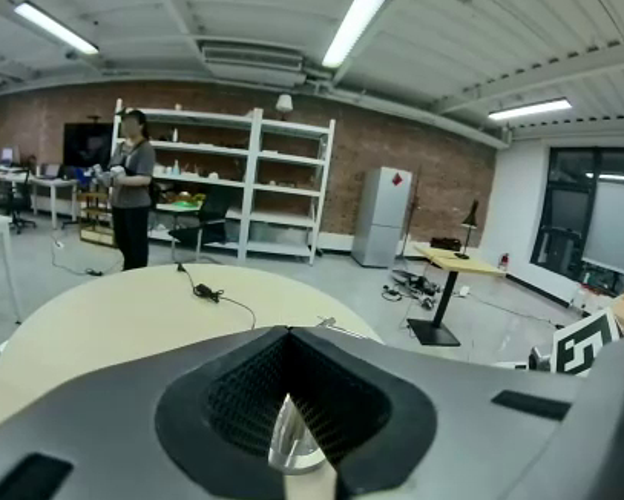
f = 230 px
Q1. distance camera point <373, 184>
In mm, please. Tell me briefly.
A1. Point <373, 184> appears at a camera distance of 3324 millimetres.

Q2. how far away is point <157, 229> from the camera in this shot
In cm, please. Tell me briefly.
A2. The range from the camera to point <157, 229> is 287.2 centimetres.

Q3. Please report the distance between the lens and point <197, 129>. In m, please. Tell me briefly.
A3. The camera is separated from point <197, 129> by 2.832 metres.

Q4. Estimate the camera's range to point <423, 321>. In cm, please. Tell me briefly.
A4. From where the picture was taken, point <423, 321> is about 224.0 centimetres away.

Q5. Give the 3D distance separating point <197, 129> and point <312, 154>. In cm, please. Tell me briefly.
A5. distance from point <197, 129> to point <312, 154> is roughly 178.4 centimetres

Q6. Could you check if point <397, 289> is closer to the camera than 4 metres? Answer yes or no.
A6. Yes

